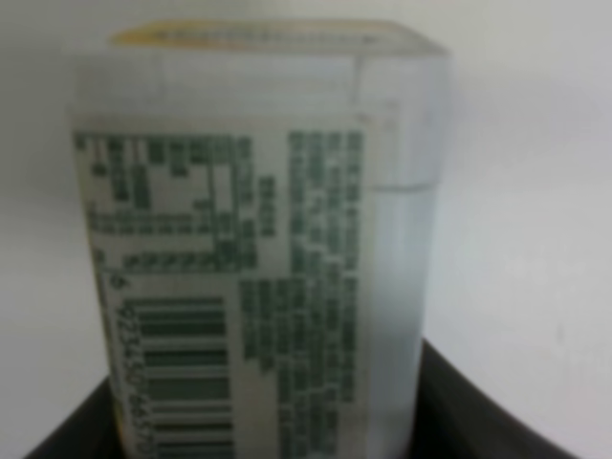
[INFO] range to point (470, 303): 17.3 centimeters
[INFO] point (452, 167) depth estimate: 16.0 centimeters
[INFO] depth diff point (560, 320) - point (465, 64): 2.5 centimeters
